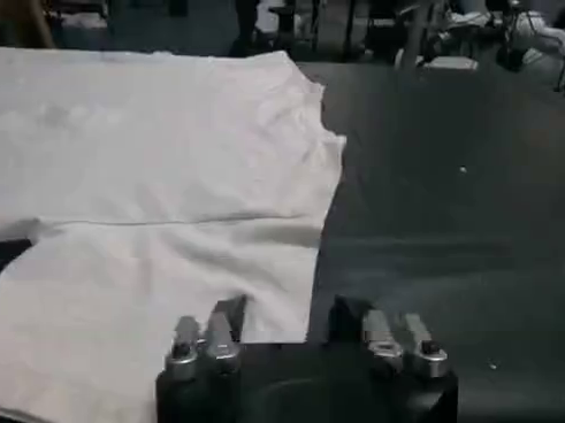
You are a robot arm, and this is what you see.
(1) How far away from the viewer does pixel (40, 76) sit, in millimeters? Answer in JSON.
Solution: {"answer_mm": 455}
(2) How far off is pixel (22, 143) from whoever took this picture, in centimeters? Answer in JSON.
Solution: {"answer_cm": 33.0}
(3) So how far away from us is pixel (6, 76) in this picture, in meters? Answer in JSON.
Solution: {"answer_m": 0.448}
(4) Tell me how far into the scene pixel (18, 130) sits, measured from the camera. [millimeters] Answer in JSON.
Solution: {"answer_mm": 347}
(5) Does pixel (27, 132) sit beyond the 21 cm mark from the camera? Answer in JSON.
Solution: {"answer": true}
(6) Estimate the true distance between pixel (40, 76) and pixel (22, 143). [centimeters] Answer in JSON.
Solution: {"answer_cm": 17.5}
